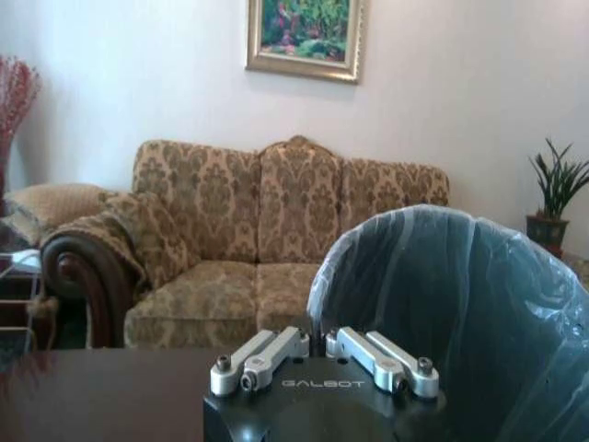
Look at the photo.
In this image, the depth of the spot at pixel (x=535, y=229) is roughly 229cm.
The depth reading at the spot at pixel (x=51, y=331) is 127cm.
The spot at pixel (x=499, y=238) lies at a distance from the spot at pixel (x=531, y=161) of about 281cm.
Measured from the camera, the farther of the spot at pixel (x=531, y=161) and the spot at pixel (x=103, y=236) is the spot at pixel (x=531, y=161).
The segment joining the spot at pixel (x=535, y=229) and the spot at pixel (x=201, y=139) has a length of 255cm.
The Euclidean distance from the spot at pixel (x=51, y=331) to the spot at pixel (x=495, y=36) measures 312cm.
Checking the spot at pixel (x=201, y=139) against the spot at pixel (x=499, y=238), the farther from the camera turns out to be the spot at pixel (x=201, y=139).
